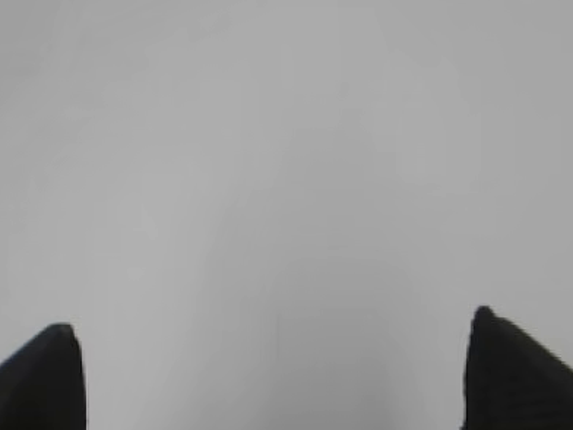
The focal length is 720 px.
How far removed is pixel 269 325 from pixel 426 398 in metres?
0.084

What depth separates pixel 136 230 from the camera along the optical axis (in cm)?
38.5

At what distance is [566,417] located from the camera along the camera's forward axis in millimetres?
87

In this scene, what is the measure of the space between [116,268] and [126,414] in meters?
0.078

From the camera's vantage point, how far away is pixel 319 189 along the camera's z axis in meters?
0.413

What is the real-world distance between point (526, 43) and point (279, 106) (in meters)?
0.189

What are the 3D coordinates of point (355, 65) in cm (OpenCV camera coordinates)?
(4.6, -9.9, 47.4)

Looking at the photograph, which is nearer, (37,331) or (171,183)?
(37,331)

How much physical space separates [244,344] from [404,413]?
0.083 m

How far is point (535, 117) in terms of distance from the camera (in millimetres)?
463

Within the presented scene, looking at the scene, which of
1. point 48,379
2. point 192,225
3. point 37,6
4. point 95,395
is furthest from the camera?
point 37,6

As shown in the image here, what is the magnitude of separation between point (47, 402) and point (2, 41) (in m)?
0.404

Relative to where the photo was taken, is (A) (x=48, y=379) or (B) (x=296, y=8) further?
(B) (x=296, y=8)

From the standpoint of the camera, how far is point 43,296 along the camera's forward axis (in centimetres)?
35.8

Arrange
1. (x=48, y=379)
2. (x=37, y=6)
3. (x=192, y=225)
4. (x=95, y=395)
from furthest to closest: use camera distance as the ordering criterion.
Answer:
(x=37, y=6), (x=192, y=225), (x=95, y=395), (x=48, y=379)

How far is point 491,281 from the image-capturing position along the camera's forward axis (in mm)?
389

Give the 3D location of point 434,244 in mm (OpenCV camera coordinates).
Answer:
(83, 17, 399)

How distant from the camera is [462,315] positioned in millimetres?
376

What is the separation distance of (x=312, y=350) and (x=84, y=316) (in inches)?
4.49

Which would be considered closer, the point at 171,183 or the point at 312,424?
the point at 312,424

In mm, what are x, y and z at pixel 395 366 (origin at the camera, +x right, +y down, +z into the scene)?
(54, 75, 356)

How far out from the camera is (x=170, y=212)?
0.393 metres

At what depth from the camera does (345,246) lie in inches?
15.46
